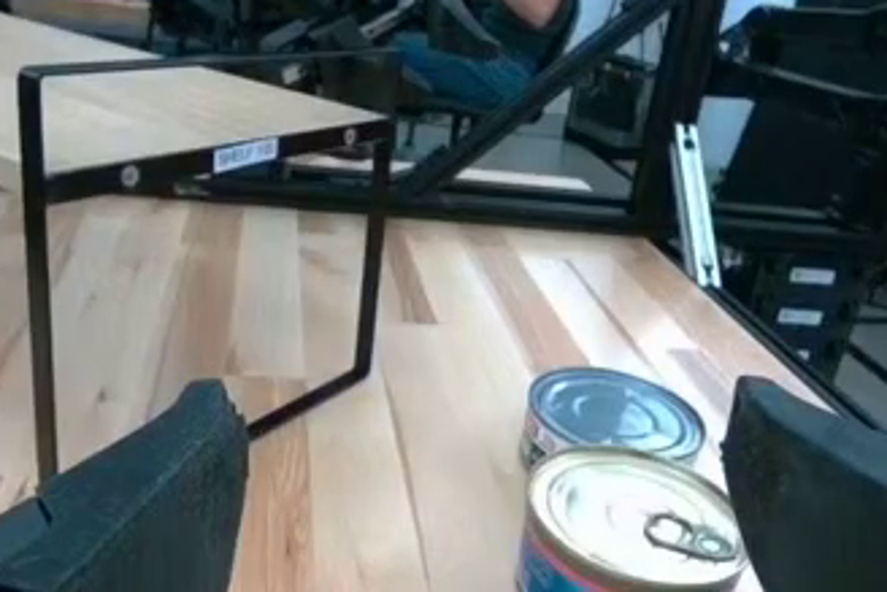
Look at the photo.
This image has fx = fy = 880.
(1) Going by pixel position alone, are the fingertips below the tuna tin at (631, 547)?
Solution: No.
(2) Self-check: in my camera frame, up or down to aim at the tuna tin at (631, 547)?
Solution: Down from the camera's view.
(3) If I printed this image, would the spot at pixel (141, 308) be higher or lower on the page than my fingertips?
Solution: In the image, the spot at pixel (141, 308) appears higher than the fingertips.
